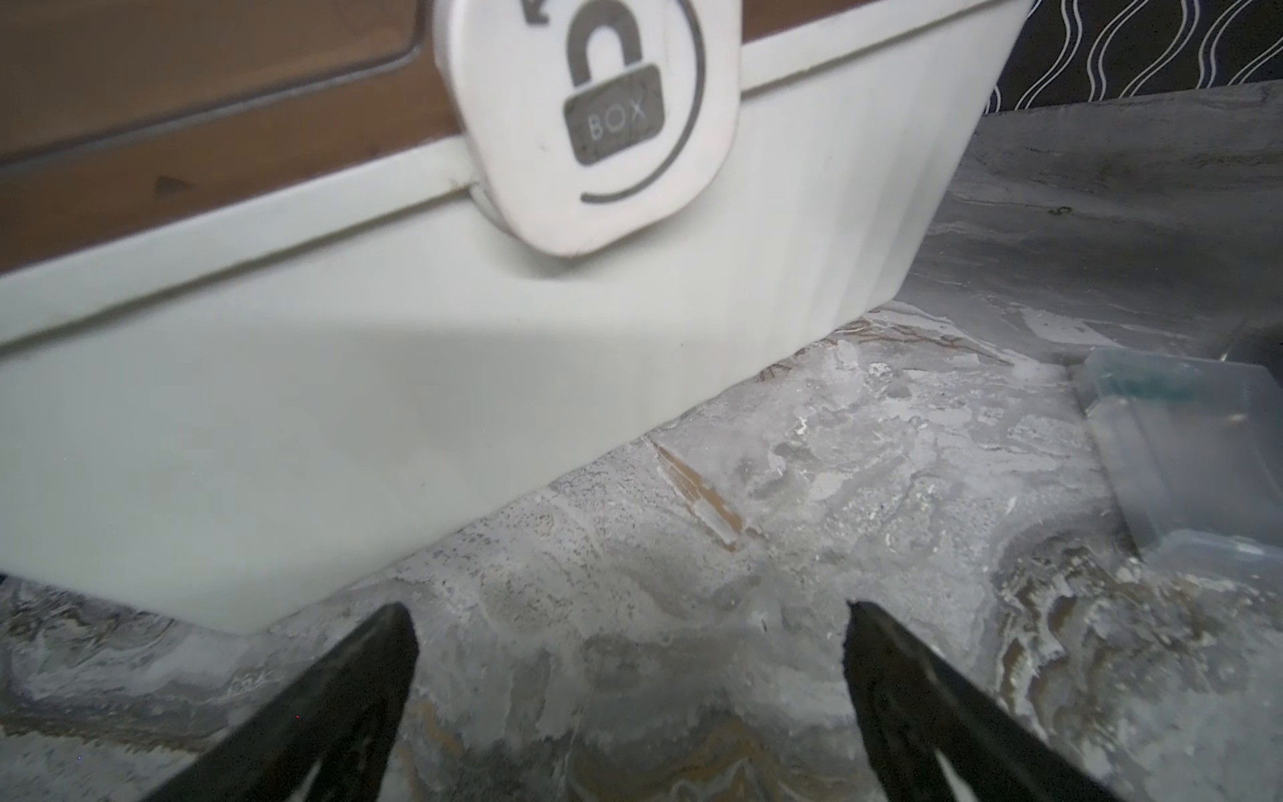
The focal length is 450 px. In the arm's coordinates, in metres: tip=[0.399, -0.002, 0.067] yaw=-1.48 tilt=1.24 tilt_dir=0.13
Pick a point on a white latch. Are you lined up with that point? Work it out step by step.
White latch: pixel (595, 90)
Spot straight below the gripper: (651, 696)
Error right in the picture ≈ 0.002 m
Error up in the picture ≈ 0.054 m
Picture right, in the arm's axes = (cos(yaw), sin(yaw)) = (cos(-1.48), sin(-1.48)) = (0.091, -0.996)
Picture up, in the arm's axes = (-sin(yaw), cos(yaw)) = (0.996, 0.091)
Move = error right × picture right + error up × picture up = 0.002 × (0.091, -0.996) + 0.054 × (0.996, 0.091) = (0.054, 0.003) m
Target = tip + move = (0.399, -0.002) + (0.054, 0.003) = (0.453, 0.001) m
Length of the move = √(0.054² + 0.003²) = 0.054 m
Lined up (within 0.02 m)? 0.054 ≥ 0.02, so no
